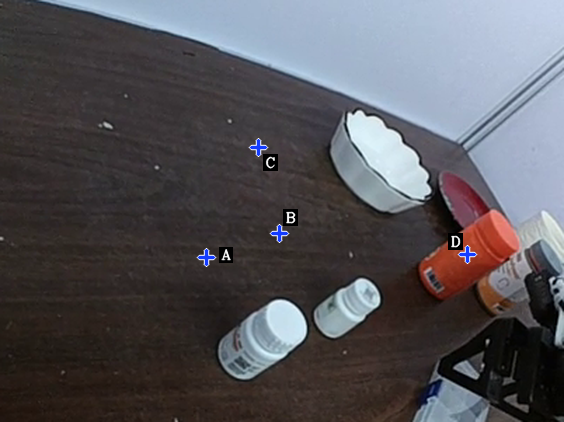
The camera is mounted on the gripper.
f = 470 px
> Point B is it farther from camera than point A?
Yes.
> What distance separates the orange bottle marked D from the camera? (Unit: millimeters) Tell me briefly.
457 mm, roughly.
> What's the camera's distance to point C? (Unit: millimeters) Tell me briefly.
Around 469 mm.
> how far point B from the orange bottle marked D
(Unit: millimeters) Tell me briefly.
Roughly 200 mm.
